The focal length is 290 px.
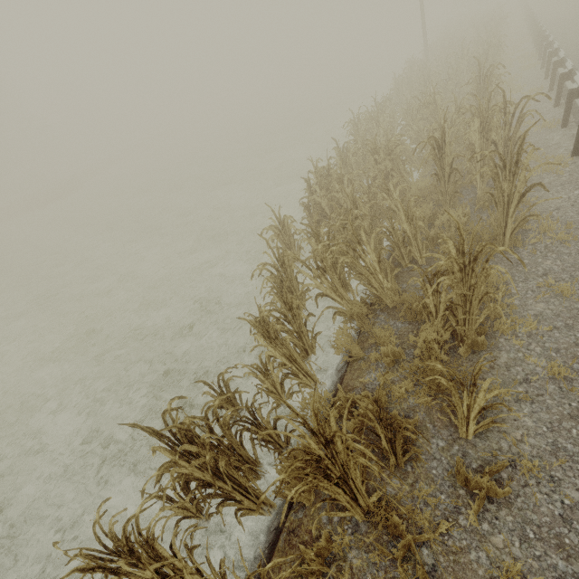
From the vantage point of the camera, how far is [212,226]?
12.8 meters

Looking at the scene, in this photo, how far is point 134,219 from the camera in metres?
19.0

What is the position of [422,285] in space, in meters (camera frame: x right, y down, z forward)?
(1.68, -0.05, 3.64)

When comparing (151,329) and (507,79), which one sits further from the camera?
(507,79)

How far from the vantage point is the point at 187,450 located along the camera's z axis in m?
3.15

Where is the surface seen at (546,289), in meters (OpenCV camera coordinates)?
(3.71, 0.01, 4.17)

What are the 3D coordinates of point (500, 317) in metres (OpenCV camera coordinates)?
(2.97, 0.39, 4.07)

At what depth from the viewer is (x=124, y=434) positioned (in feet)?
17.6

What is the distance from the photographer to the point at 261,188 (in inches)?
580

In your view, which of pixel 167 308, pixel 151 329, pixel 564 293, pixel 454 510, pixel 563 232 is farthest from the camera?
pixel 167 308

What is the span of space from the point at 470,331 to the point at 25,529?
7.29 metres

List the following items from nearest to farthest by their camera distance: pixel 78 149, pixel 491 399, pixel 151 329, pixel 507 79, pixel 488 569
pixel 488 569
pixel 491 399
pixel 151 329
pixel 507 79
pixel 78 149

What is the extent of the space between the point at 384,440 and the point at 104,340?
8370 millimetres

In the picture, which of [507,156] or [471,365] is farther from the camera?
[507,156]

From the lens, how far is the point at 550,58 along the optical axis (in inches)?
432

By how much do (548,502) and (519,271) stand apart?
326 centimetres

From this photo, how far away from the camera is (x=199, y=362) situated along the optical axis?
6.20 meters

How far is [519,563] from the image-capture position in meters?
2.33

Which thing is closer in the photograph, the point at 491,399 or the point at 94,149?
the point at 491,399

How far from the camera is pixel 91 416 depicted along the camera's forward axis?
605 cm
